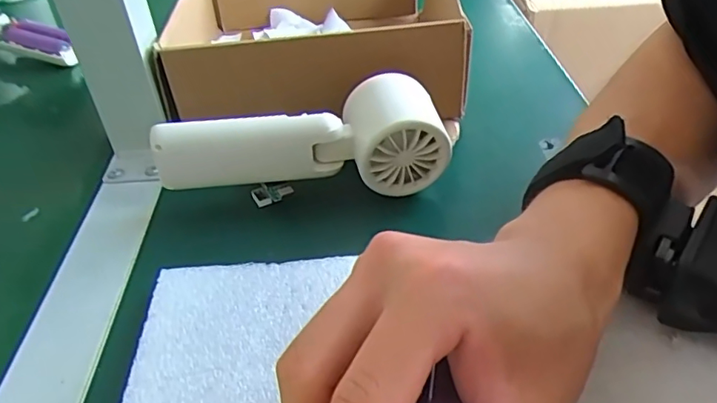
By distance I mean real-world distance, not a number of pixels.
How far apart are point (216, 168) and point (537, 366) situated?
0.717ft

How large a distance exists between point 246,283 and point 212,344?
0.036 m

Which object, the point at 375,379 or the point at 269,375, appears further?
the point at 269,375

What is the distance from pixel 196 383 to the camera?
233 millimetres

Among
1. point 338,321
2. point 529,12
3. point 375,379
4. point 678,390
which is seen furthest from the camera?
point 529,12

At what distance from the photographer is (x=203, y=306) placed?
0.867 ft

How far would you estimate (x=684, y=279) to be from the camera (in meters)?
0.221

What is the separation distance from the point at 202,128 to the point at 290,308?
0.114 m

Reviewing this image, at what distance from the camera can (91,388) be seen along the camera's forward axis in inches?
9.75

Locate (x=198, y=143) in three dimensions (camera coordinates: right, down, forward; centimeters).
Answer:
(-8.9, -3.2, 30.7)

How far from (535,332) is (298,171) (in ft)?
0.647

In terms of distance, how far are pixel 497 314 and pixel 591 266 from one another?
0.064 metres

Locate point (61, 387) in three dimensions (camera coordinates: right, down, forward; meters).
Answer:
(-0.133, 0.083, 0.247)

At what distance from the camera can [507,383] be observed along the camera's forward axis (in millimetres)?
156

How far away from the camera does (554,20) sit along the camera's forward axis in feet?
2.467

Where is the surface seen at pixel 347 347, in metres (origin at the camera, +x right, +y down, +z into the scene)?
(-0.003, 0.041, 0.158)

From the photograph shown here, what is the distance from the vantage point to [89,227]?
0.332m

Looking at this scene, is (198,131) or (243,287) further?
(198,131)

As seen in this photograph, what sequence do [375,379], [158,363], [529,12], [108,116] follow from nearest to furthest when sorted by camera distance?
[375,379] → [158,363] → [108,116] → [529,12]

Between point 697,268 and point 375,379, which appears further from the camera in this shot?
point 697,268

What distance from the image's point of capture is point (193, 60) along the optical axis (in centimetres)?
34.9

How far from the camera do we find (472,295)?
0.152 metres
